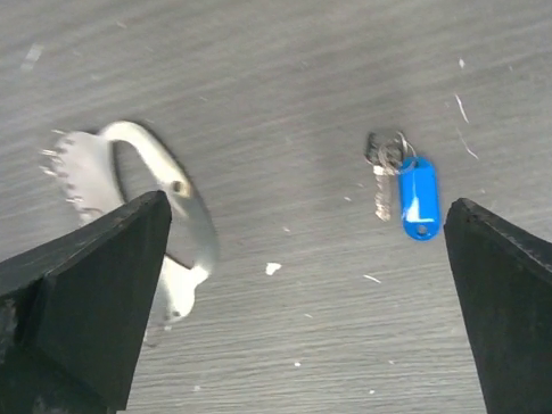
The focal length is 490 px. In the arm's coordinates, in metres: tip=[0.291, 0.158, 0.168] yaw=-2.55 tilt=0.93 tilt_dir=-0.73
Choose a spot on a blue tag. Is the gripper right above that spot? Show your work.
Blue tag: at (415, 177)
Going straight down, the gripper lands at: (390, 184)
Error right in the image ≈ 0.016 m
Error up in the image ≈ 0.004 m
Image right, in the arm's axes = (cos(yaw), sin(yaw)) = (cos(-2.55), sin(-2.55)) = (-0.830, -0.558)
Image up, in the arm's axes = (-sin(yaw), cos(yaw)) = (0.558, -0.830)
Move = error right · image right + error up · image up = 0.016 · (-0.830, -0.558) + 0.004 · (0.558, -0.830) = (-0.011, -0.012) m
New position = tip + move = (0.291, 0.158) + (-0.011, -0.012) = (0.280, 0.146) m
Length of the move = √((-0.011)² + (-0.012)²) = 0.016 m
Lined up (within 0.02 m)? 0.016 < 0.02, so yes
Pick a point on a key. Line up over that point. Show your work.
Key: at (386, 142)
Going straight down, the gripper lands at: (390, 184)
Error right in the image ≈ -0.001 m
Error up in the image ≈ 0.025 m
Image right, in the arm's axes = (cos(yaw), sin(yaw)) = (cos(-2.55), sin(-2.55)) = (-0.830, -0.558)
Image up, in the arm's axes = (-sin(yaw), cos(yaw)) = (0.558, -0.830)
Move = error right · image right + error up · image up = -0.001 · (-0.830, -0.558) + 0.025 · (0.558, -0.830) = (0.015, -0.020) m
New position = tip + move = (0.291, 0.158) + (0.015, -0.020) = (0.306, 0.138) m
Length of the move = √(0.015² + (-0.020)²) = 0.025 m
Lined up to begin with (within 0.02 m)? 0.025 ≥ 0.02, so no
